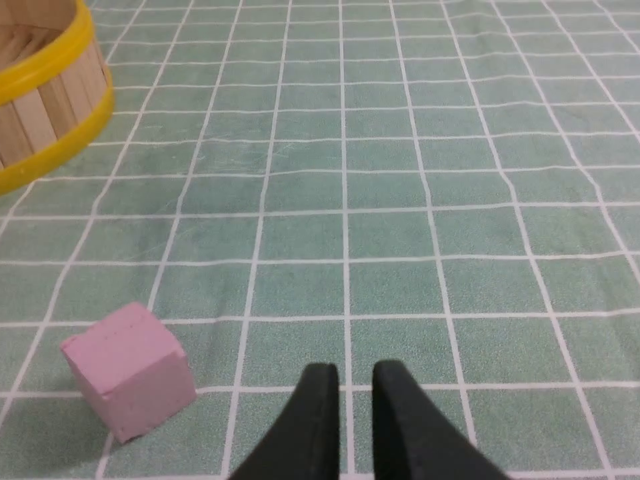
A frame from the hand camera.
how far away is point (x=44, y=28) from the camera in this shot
48 centimetres
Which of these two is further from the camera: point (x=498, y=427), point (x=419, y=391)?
Point (x=498, y=427)
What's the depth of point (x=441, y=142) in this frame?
39 centimetres
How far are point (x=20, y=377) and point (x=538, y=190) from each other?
29 centimetres
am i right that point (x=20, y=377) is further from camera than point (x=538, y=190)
No
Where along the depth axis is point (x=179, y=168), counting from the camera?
38 centimetres
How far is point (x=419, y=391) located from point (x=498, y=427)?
16 centimetres
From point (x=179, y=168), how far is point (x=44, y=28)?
20 centimetres
